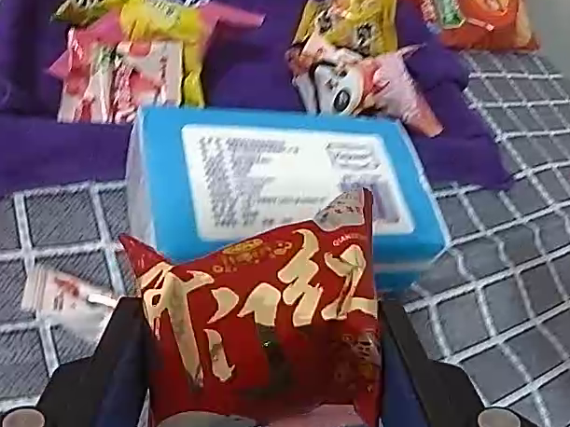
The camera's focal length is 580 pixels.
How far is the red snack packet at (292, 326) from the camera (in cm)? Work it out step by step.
Actual span ~ 4.4 cm
Opposite edges: (150, 354), (379, 309)
Span in pixels = sqrt((379 - 150)**2 + (354 - 309)**2) = 233 px
Distance from the camera = focal length * actual span / span in pixels = 580 * 4.4 / 233 = 11.0 cm
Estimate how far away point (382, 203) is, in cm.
28.9
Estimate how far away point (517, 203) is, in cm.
41.5
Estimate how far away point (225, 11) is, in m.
0.339
